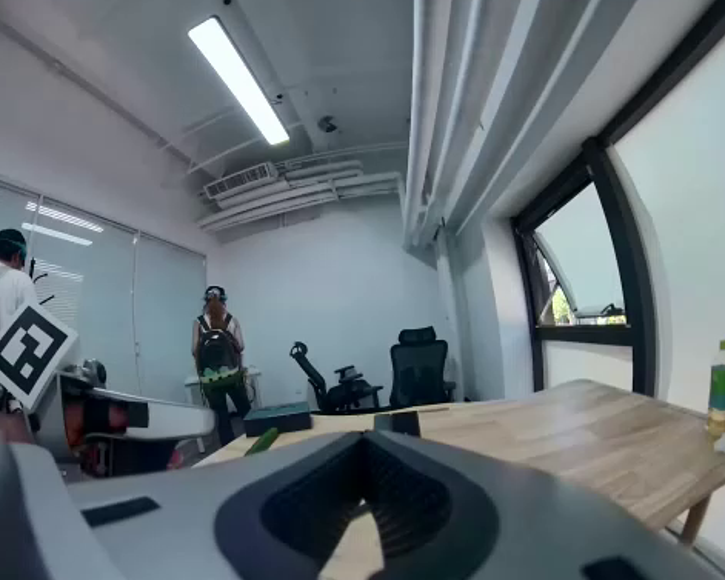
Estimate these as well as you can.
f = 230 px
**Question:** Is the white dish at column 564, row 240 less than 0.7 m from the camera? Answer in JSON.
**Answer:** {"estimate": null}

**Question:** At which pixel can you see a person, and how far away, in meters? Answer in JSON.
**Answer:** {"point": [220, 351], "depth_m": 1.54}

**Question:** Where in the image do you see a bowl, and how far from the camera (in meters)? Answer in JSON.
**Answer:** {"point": null, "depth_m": null}

